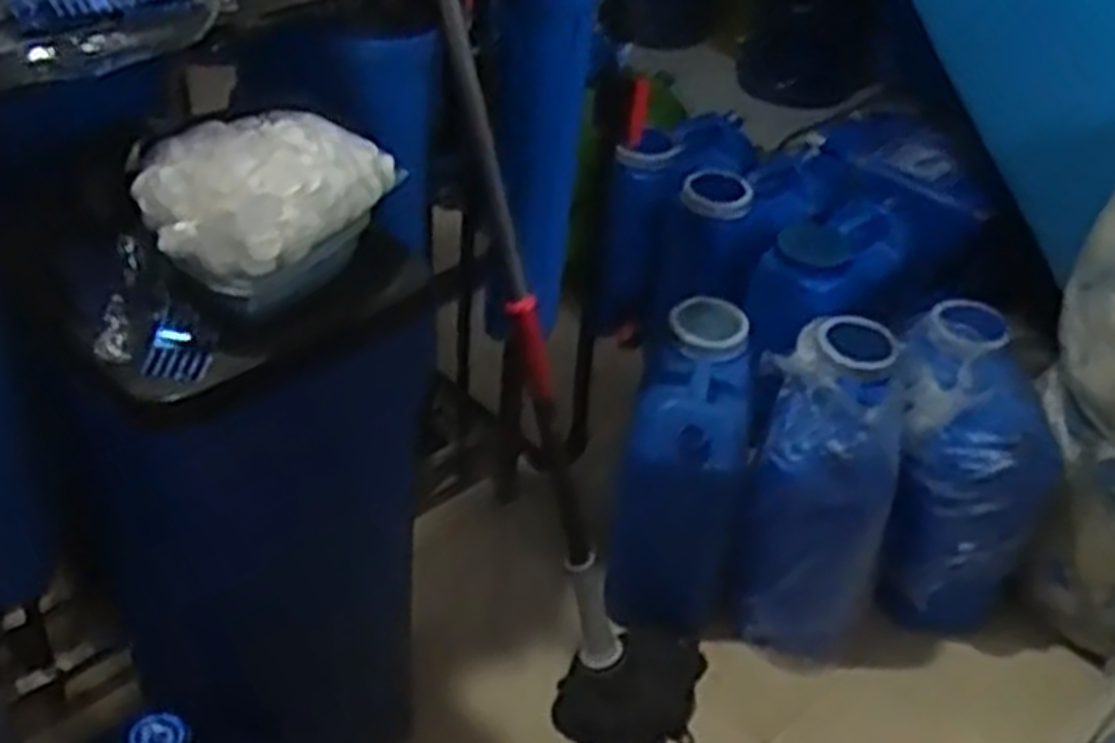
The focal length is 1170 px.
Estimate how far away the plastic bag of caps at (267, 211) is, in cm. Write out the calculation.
Edges: (158, 140), (343, 266)
Physical size: about 19.9 cm
Apparent size = sqrt((343 - 158)^2 + (266 - 140)^2) = 224 px
Distance = focal length * physical size / apparent size = 1170 * 19.9 / 224 = 103.9 cm
